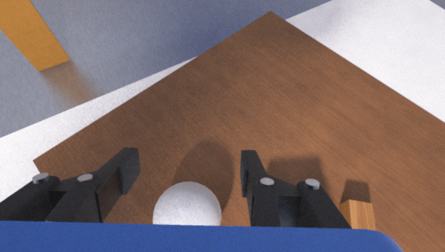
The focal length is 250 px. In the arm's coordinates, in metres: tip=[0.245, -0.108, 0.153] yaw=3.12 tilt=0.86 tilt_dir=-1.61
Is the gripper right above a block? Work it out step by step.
Block: pixel (358, 214)
Spot straight below the gripper: (201, 212)
Offset right in the picture ≈ 0.161 m
Offset up in the picture ≈ 0.009 m
Picture right, in the arm's axes = (cos(yaw), sin(yaw)) = (cos(3.12), sin(3.12)) = (-1.000, 0.022)
Picture up, in the arm's axes = (-sin(yaw), cos(yaw)) = (-0.022, -1.000)
Move = offset right * picture right + offset up * picture up = 0.161 * (-1.000, 0.022) + 0.009 * (-0.022, -1.000) = (-0.161, -0.005) m
Target = tip + move = (0.245, -0.108) + (-0.161, -0.005) = (0.084, -0.113) m
Length of the move = sqrt((-0.161)^2 + (-0.005)^2) = 0.161 m
Lined up (within 0.02 m)? 0.161 >= 0.02, so no
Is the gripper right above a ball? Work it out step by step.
Ball: pixel (187, 205)
Spot straight below the gripper: (201, 212)
Offset right in the picture ≈ -0.013 m
Offset up in the picture ≈ 0.004 m
Picture right, in the arm's axes = (cos(yaw), sin(yaw)) = (cos(3.12), sin(3.12)) = (-1.000, 0.022)
Picture up, in the arm's axes = (-sin(yaw), cos(yaw)) = (-0.022, -1.000)
Move = offset right * picture right + offset up * picture up = -0.013 * (-1.000, 0.022) + 0.004 * (-0.022, -1.000) = (0.013, -0.004) m
Target = tip + move = (0.245, -0.108) + (0.013, -0.004) = (0.258, -0.112) m
Length of the move = sqrt(0.013^2 + (-0.004)^2) = 0.014 m
Lined up (within 0.02 m)? 0.014 < 0.02, so yes
